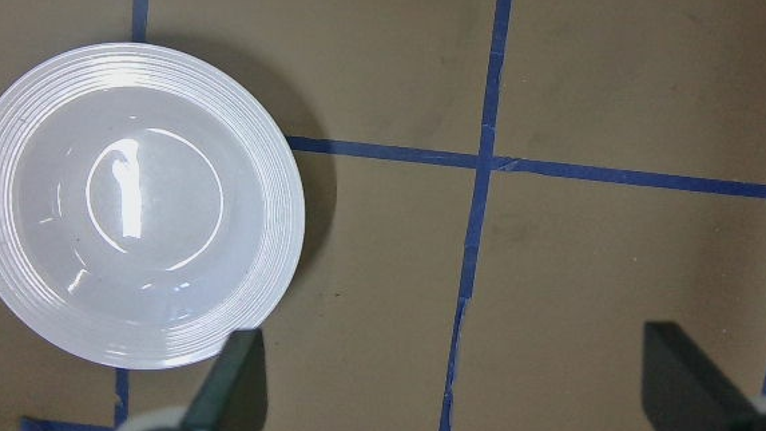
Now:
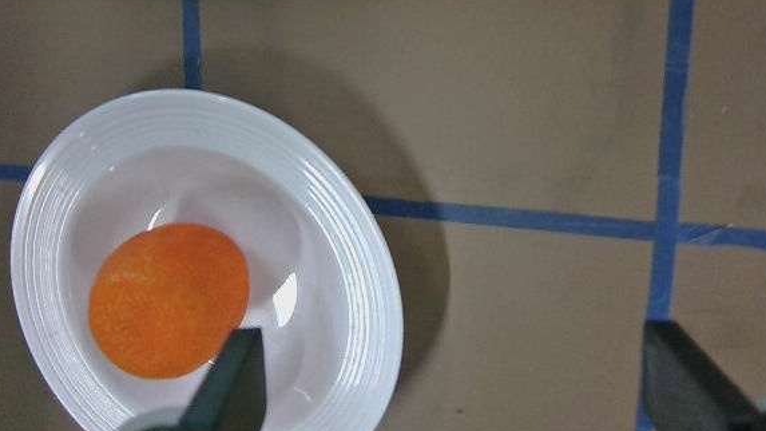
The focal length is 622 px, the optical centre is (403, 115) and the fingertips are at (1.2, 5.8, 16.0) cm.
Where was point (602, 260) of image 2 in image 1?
[442, 182]
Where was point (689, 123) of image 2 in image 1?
[502, 90]
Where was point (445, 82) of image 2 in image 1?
[342, 52]
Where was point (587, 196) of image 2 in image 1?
[435, 137]
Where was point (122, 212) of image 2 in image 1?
[76, 141]
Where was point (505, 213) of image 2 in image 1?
[379, 149]
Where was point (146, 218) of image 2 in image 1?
[96, 148]
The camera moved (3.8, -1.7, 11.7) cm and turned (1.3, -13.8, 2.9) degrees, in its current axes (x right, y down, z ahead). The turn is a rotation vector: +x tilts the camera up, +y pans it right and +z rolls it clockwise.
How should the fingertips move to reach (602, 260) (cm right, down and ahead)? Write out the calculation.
Same point in image 1: (442, 182)
Lens distortion: small
With the camera's turn undone = (442, 182) rotated by (-1.3, 13.8, -2.9) degrees = (602, 194)
Disparity in y = 194 - 260 = -66 px
Pixels from centre = 194 - 115 = 79 px
Depth = (focal length * move down - pixels from centre * move ahead) / disparity = (622 * (-1.7) - 79 * 11.7) / (-66) = (-1057.4 - 924.3) / (-66) = -1981.7 / (-66) = 30.0 cm
Right of the camera = (x - centre x) * depth / focal length = (602 - 403) * 30.0 / 622 = 9.6 cm
Down from the camera = (y - centre y) * depth / focal length = (260 - 115) * 30.0 / 622 = 7.0 cm
Offset = (right, down, depth) - fingertips = (9.6, 7.0, 30.0) - (1.2, 5.8, 16.0) = (8.4, 1.2, 14.0) cm
Between the fingers? no
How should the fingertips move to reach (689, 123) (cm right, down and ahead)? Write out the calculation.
Same point in image 1: (502, 90)
Lens distortion: small
With the camera's turn undone = (502, 90) rotated by (-1.3, 13.8, -2.9) degrees = (664, 94)
Disparity in y = 94 - 123 = -29 px
Pixels from centre = 94 - 115 = -21 px
Depth = (focal length * move down - pixels from centre * move ahead) / disparity = (622 * (-1.7) - (-21) * 11.7) / (-29) = (-1057.4 - (-245.7)) / (-29) = -811.7 / (-29) = 28.0 cm
Right of the camera = (x - centre x) * depth / focal length = (689 - 403) * 28.0 / 622 = 12.9 cm
Down from the camera = (y - centre y) * depth / focal length = (123 - 115) * 28.0 / 622 = 0.4 cm
Offset = (right, down, depth) - fingertips = (12.9, 0.4, 28.0) - (1.2, 5.8, 16.0) = (11.7, -5.4, 12.0) cm
Between the fingers? no
